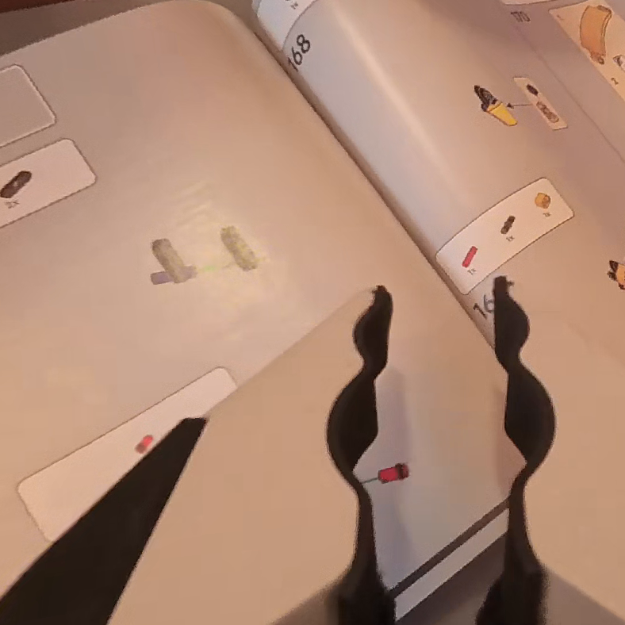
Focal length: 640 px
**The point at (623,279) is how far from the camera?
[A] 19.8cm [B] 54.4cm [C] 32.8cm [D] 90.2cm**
A

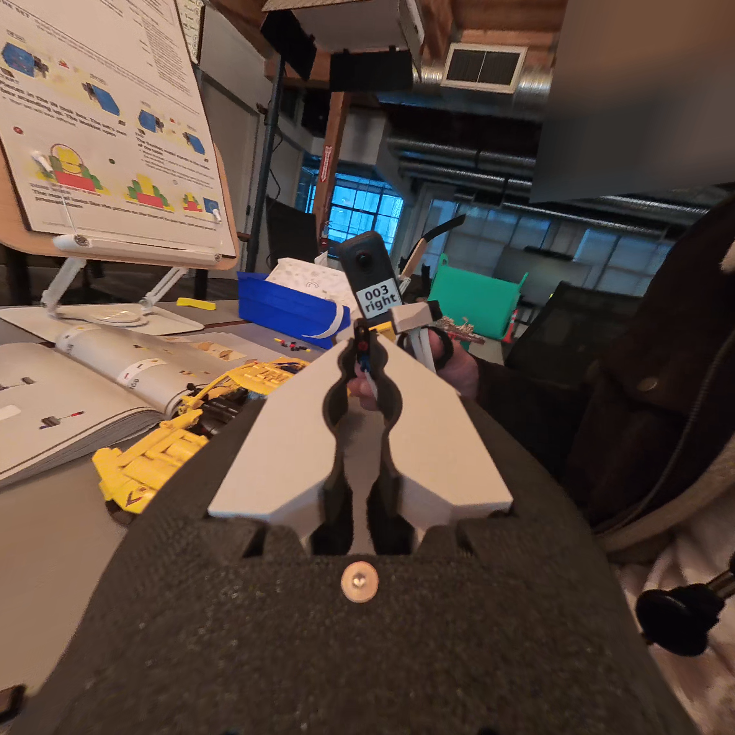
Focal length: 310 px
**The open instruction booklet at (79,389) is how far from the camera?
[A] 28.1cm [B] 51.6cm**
A

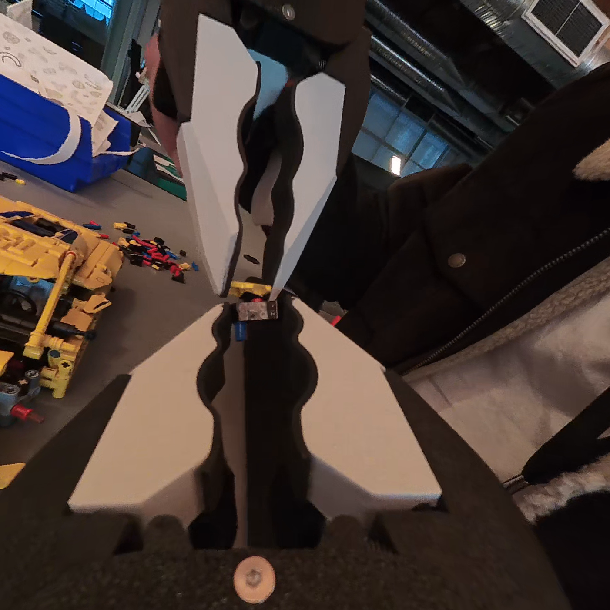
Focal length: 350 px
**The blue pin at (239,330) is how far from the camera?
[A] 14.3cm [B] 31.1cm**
A

